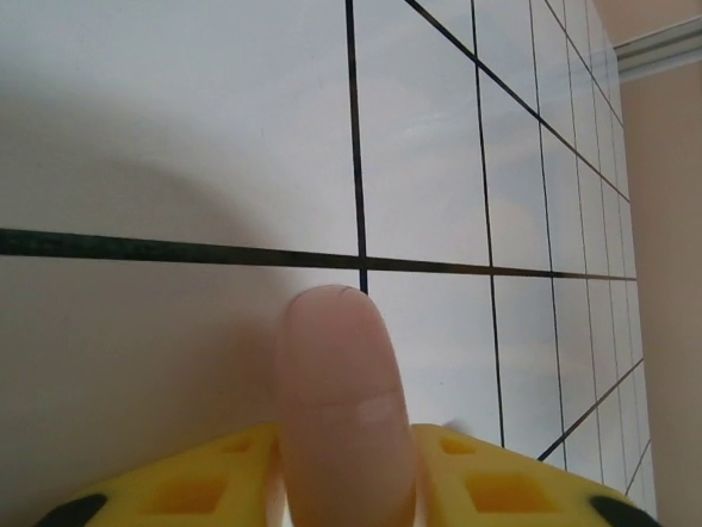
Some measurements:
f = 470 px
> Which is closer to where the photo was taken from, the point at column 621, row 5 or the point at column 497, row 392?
Going with the point at column 497, row 392.
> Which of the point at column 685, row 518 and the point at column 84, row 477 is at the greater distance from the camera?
The point at column 685, row 518, by depth.
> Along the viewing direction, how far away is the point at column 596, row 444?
About 357 mm from the camera.
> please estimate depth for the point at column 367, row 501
74 mm from the camera.
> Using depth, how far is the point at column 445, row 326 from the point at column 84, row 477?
Roughly 130 mm.
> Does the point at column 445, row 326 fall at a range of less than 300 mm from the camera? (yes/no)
Yes.
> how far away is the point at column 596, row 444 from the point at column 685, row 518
My estimate is 422 mm.
